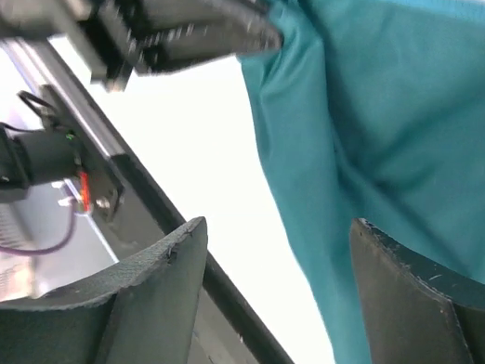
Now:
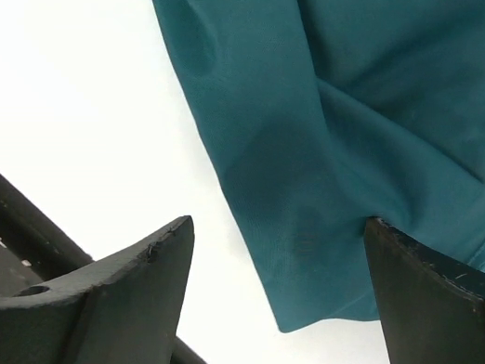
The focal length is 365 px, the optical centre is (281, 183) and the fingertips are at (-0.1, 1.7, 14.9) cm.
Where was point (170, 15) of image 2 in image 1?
[254, 117]
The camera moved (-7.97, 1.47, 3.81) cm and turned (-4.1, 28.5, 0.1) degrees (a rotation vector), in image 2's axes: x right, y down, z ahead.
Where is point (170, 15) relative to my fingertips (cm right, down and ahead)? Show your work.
Match in image 1: (254, 117)
Lens distortion: small
Corrected for the turn = (254, 117) rotated by (4.1, -28.5, -0.1) degrees = (44, 74)
Shift in x = 44 − 170 = -126 px
Pixels from centre = 44 − 281 = -237 px
Depth = (focal length × move right − pixels from centre × move ahead) ÷ shift = (365 × (-7.97) − (-237) × 3.81) ÷ (-126) = (-2909.05 − (-902.97)) ÷ (-126) = -2006.08 ÷ (-126) = 15.9 cm
Right of the camera = (x − centre x) × depth ÷ focal length = (170 − 281) × 15.9 ÷ 365 = -4.8 cm
Down from the camera = (y − centre y) × depth ÷ focal length = (15 − 183) × 15.9 ÷ 365 = -7.3 cm
From the fingertips = (right, down, depth) − fingertips = (-4.8, -7.3, 15.9) − (-0.1, 1.7, 14.9) = (-4.7, -9.0, 1.0) cm
Would the fingertips close on that exact spot? no
